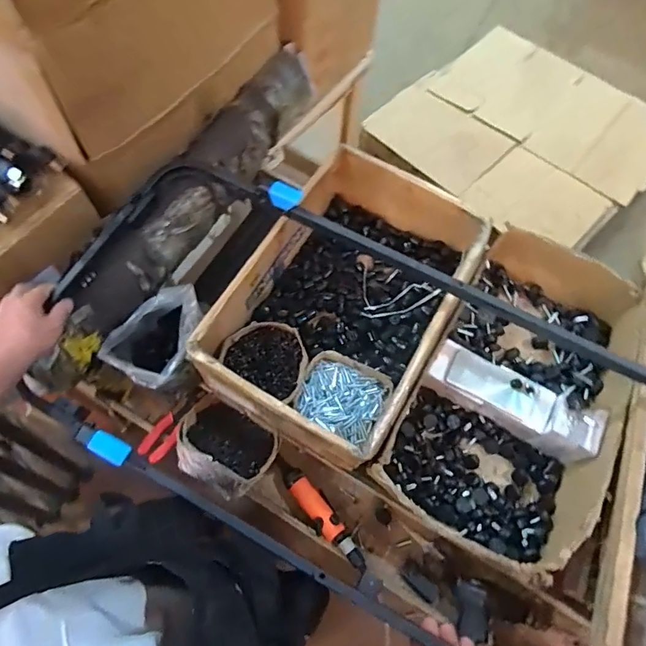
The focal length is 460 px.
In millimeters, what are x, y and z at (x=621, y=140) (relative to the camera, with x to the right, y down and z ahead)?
(1230, -754, 1913)

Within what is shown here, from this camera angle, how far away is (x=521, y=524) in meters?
0.788

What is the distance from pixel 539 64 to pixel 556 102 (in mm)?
236

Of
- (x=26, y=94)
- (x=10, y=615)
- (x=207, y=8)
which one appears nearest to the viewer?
(x=10, y=615)

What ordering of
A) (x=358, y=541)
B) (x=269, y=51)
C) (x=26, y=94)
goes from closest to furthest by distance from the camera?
(x=26, y=94), (x=358, y=541), (x=269, y=51)

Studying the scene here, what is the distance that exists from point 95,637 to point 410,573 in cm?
62.5

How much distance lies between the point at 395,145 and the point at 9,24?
149.7 cm

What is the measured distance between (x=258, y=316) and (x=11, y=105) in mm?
519

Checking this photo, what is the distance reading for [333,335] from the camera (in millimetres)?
925

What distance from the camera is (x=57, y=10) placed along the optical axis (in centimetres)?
56.1

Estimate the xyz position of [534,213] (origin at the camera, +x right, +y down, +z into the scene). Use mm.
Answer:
(842, -435, 1844)

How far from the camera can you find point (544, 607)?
803mm

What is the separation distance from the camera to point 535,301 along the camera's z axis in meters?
0.990

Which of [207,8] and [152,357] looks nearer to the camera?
[207,8]

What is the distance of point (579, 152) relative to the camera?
190.8 centimetres

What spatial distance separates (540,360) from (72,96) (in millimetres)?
942

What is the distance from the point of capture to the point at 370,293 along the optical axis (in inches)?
38.00

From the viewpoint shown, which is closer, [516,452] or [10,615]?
[10,615]

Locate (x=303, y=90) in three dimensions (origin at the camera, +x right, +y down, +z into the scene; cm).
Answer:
(-4.5, -53.7, 107.1)

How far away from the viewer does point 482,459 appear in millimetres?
845

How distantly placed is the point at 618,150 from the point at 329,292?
5.361 feet

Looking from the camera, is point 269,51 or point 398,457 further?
point 269,51

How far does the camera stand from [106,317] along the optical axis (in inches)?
31.04
